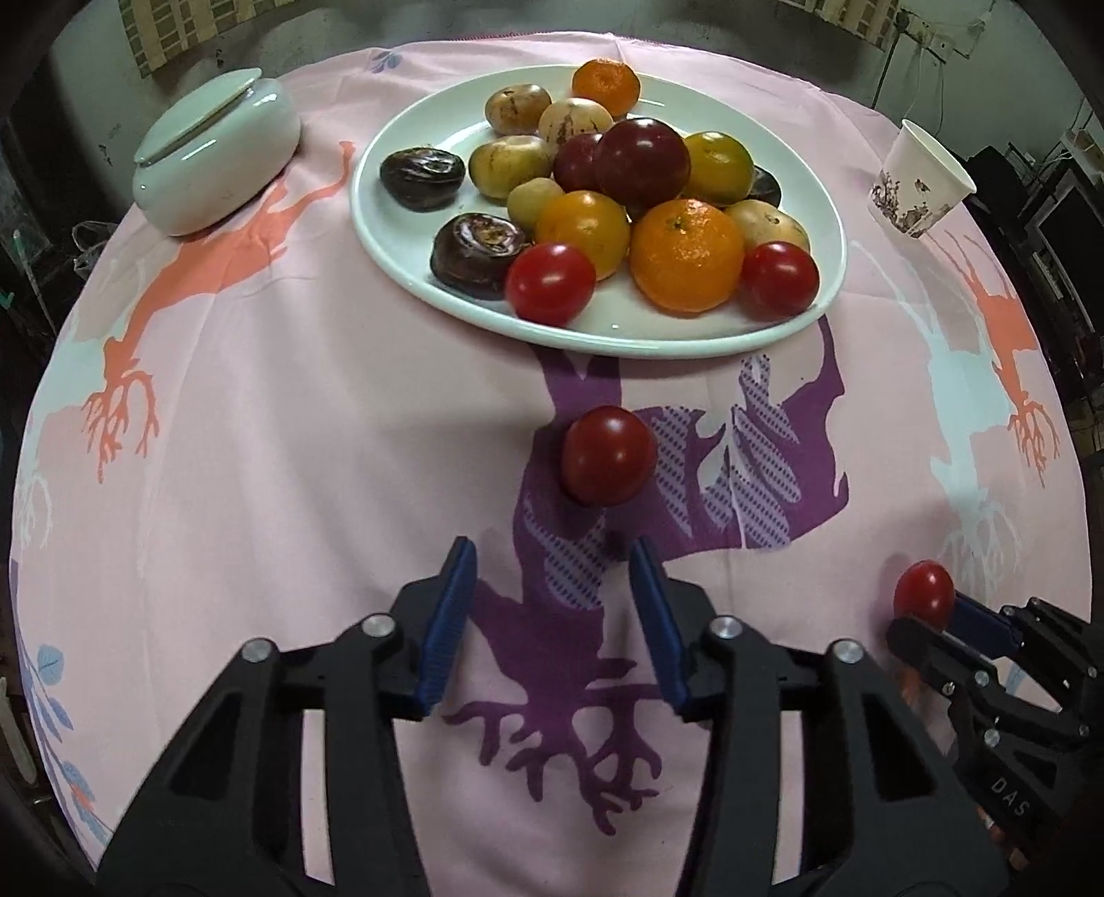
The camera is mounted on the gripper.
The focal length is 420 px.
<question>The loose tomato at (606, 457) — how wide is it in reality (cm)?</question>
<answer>about 3.0 cm</answer>
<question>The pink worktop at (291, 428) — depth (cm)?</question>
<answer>about 14.7 cm</answer>
